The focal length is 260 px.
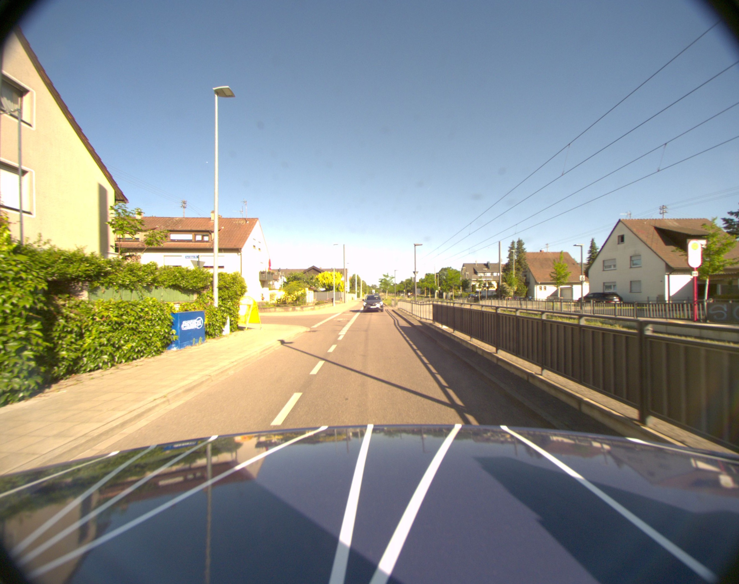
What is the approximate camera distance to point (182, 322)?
7.22 meters

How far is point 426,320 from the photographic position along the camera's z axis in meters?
13.5

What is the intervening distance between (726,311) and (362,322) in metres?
15.3

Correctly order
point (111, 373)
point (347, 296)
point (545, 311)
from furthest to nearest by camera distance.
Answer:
point (347, 296) → point (545, 311) → point (111, 373)

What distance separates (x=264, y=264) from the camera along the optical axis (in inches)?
1352

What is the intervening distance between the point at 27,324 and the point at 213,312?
5.17 m

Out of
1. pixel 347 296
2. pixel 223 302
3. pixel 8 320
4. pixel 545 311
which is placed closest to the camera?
pixel 8 320

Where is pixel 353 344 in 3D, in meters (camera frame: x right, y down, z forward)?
(-0.59, 1.66, 8.80)

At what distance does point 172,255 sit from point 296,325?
21661 millimetres

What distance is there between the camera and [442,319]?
935cm

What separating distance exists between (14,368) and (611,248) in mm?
43479

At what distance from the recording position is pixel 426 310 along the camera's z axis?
1231cm

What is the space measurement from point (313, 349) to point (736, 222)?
85238 millimetres

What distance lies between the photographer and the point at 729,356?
6302 millimetres

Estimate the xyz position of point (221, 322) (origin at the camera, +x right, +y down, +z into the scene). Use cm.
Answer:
(-542, 101, 943)

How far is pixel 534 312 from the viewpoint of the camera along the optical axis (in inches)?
706

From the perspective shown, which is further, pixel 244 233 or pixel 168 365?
pixel 244 233

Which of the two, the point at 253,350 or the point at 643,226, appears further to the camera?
the point at 643,226

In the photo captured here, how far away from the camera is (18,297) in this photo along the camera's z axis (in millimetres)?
3526

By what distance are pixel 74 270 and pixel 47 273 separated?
45 centimetres

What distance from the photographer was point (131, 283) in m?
6.11

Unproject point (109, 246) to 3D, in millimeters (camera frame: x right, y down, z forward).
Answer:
(-11027, -2051, 10937)

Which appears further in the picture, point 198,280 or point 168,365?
point 198,280
